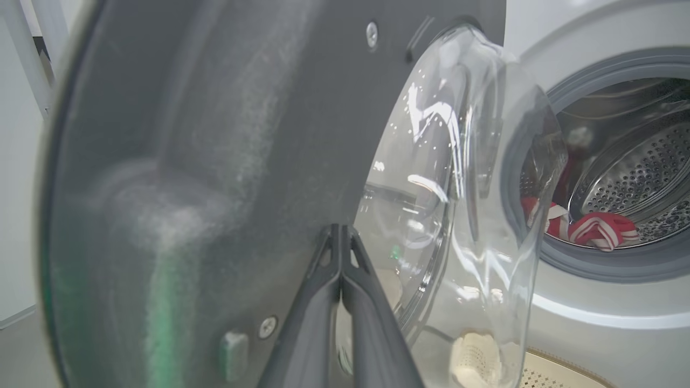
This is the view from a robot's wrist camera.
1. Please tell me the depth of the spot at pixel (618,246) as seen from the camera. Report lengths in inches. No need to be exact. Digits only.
16
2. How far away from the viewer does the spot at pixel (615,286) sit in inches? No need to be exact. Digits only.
15
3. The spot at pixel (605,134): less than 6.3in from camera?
No
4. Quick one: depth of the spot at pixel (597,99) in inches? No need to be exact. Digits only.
14
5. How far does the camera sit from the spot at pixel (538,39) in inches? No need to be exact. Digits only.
13
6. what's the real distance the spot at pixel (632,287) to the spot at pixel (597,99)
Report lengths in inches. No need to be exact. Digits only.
11
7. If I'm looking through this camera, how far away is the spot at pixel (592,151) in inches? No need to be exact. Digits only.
16
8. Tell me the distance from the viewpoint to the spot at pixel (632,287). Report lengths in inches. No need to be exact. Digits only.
15
